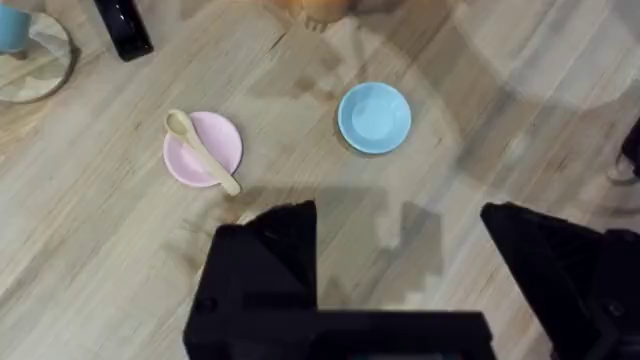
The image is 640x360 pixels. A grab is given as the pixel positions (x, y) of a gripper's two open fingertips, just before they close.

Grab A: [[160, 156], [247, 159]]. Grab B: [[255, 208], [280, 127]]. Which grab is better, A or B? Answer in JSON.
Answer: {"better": "A", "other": "misses"}

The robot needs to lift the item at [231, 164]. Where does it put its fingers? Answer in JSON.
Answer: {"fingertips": [[177, 185], [235, 120]]}

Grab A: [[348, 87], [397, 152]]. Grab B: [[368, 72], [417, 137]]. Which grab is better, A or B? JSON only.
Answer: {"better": "A", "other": "slips"}

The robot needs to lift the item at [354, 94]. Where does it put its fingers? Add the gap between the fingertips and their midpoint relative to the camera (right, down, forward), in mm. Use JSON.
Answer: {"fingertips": [[339, 96], [406, 143]], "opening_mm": 90, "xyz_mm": [61, -70, 399]}

